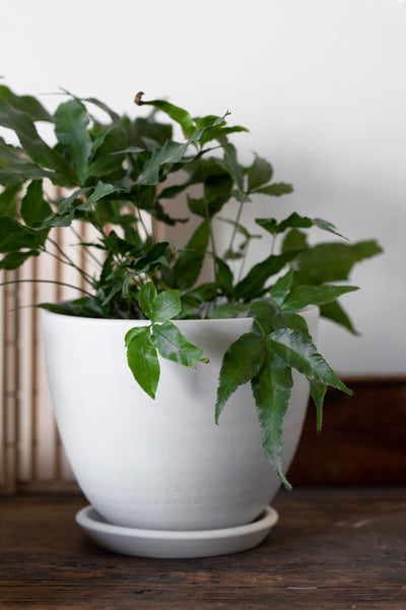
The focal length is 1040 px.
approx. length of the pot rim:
0.209 meters
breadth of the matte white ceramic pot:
0.189 meters
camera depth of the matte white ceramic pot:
0.733 meters
